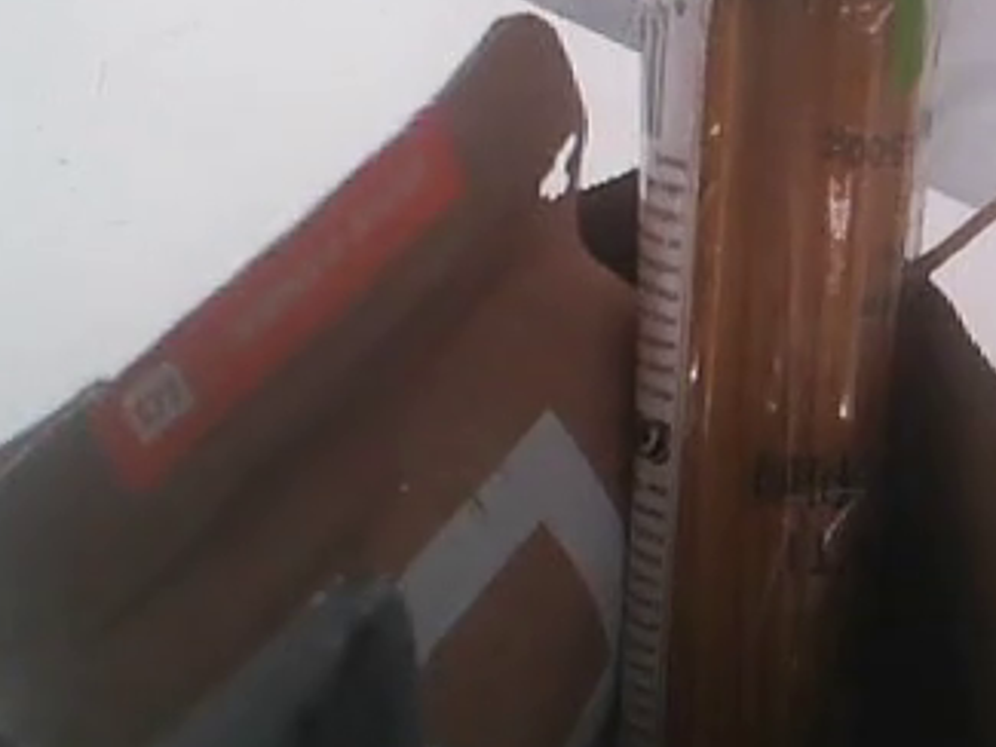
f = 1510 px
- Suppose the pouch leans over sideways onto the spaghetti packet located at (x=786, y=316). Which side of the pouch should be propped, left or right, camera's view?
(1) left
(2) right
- (2) right
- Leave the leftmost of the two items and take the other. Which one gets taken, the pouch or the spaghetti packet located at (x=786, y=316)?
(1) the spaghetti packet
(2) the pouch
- (1) the spaghetti packet
